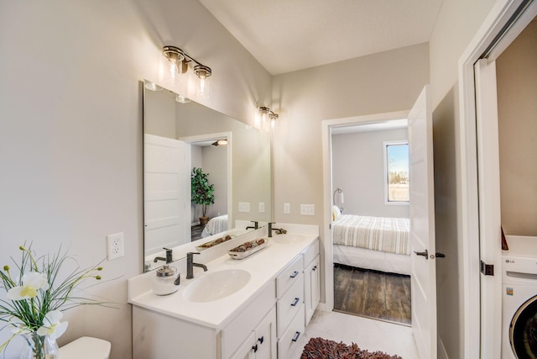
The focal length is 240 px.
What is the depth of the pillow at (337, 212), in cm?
452.7
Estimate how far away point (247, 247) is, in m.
1.896
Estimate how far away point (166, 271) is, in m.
1.228
